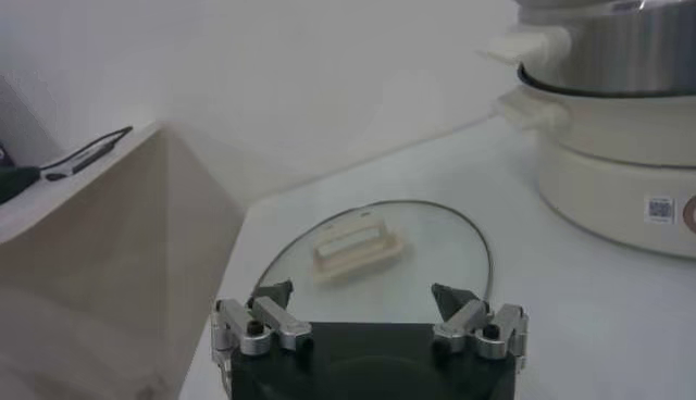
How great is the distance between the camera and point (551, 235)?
365 mm

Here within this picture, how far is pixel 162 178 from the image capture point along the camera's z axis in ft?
2.22

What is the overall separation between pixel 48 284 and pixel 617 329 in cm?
101.2

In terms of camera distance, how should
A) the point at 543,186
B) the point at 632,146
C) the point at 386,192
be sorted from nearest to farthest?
the point at 632,146
the point at 543,186
the point at 386,192

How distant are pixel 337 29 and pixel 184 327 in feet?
2.47

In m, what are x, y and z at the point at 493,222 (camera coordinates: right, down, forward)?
(0.165, 0.024, 0.410)

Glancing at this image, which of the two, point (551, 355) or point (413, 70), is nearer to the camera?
point (551, 355)

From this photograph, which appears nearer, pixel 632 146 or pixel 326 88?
pixel 632 146

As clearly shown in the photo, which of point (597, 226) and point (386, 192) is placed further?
point (386, 192)

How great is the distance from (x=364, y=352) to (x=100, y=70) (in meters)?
0.67

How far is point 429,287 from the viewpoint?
0.36 meters

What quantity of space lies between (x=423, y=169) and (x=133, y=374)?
938mm

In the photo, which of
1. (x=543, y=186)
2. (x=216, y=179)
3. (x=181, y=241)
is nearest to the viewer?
(x=543, y=186)

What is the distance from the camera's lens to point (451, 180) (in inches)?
20.11

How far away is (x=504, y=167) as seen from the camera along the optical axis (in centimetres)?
49.0

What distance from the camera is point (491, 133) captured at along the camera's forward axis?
0.58 metres

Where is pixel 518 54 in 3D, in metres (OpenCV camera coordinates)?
(0.129, -0.113, 0.272)

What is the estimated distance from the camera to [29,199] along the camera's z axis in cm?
39.3

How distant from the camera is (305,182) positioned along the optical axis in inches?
26.97

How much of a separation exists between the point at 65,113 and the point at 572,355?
0.79m

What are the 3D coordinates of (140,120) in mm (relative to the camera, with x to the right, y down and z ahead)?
(-367, -143, 623)

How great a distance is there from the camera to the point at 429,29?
22.19 inches

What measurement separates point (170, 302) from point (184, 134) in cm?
41.5
